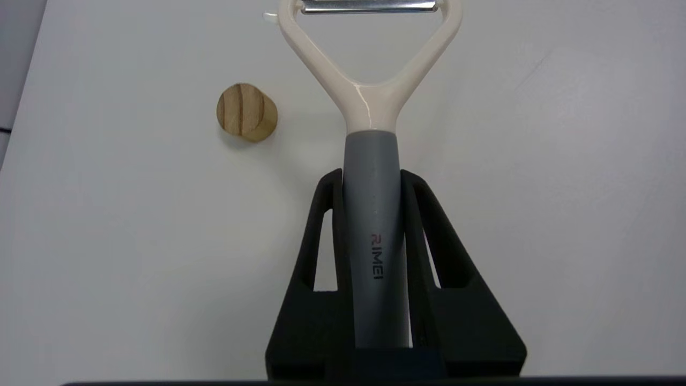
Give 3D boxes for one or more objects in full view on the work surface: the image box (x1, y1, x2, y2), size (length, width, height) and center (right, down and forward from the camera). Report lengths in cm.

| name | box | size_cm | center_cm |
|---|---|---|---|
| wooden cylinder | [217, 83, 278, 142] | [3.5, 3.1, 2.2] | [-5.7, -4.9, 22.1] |

